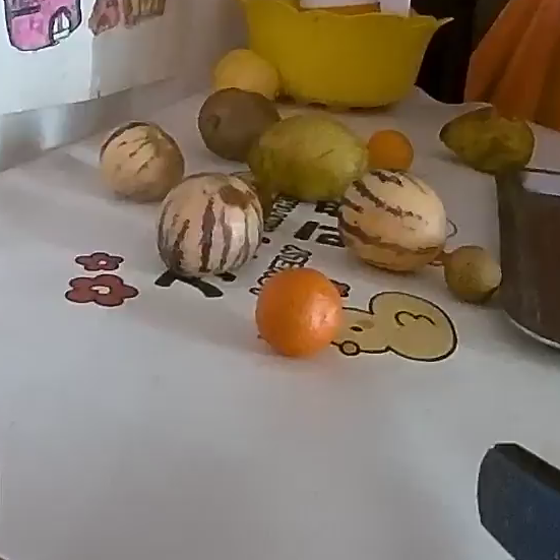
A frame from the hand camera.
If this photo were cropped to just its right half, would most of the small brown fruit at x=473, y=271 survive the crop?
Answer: Yes.
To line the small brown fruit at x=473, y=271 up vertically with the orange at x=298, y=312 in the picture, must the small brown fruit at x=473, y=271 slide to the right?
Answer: No.
